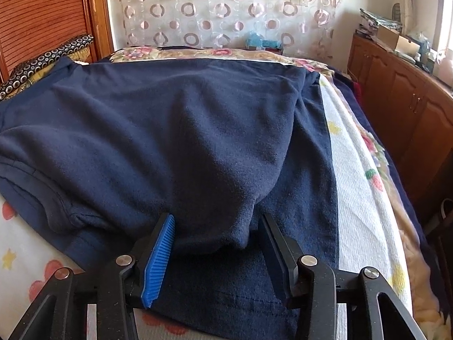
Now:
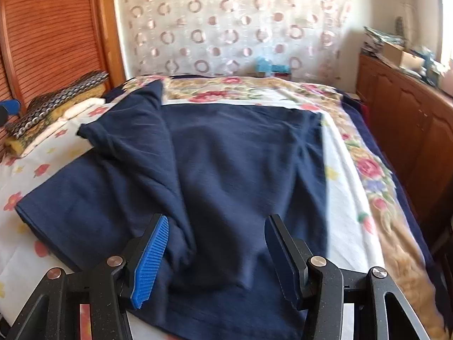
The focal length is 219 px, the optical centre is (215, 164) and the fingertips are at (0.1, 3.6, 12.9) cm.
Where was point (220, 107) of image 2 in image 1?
[210, 61]
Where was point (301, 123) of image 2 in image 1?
[298, 77]
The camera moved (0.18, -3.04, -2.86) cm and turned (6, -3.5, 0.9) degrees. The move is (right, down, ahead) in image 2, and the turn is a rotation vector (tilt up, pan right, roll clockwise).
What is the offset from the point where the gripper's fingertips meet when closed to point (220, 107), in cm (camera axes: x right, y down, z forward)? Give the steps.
Same point in image 1: (210, 61)
Lens distortion: too large to triangulate
Depth: about 35.0 cm
Right of the camera: about 0.9 cm
Down from the camera: about -9.4 cm
From the fingertips = (right, down, depth) - fingertips = (0.9, -9.4, 35.0) - (0.1, 3.6, 12.9) = (0.8, -13.0, 22.1) cm
Would closing now pinch that exact spot? no
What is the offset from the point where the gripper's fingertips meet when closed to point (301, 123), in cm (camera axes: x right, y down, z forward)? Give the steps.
Same point in image 1: (298, 77)
Lens distortion: too large to triangulate
Depth: about 29.0 cm
Right of the camera: about 12.2 cm
Down from the camera: about -5.9 cm
From the fingertips = (right, down, depth) - fingertips = (12.2, -5.9, 29.0) - (0.1, 3.6, 12.9) = (12.1, -9.5, 16.1) cm
Would closing now pinch that exact spot? no
